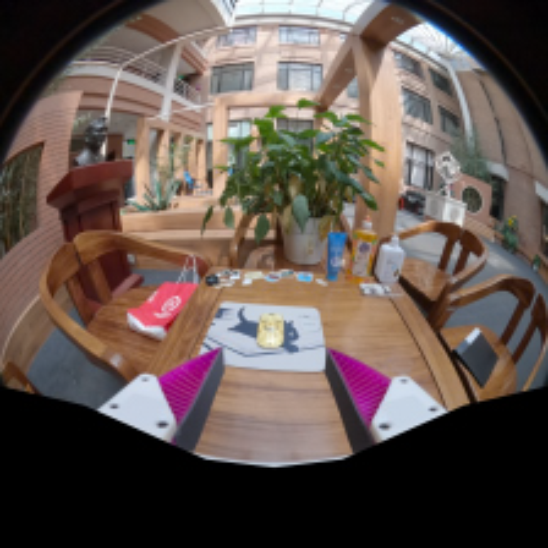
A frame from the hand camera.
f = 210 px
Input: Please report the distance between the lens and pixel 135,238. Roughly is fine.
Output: It's 85 centimetres away.
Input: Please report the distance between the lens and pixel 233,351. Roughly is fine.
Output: It's 42 centimetres away.
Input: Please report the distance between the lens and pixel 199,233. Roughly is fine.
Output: It's 181 centimetres away.
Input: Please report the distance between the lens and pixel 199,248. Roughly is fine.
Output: It's 175 centimetres away.
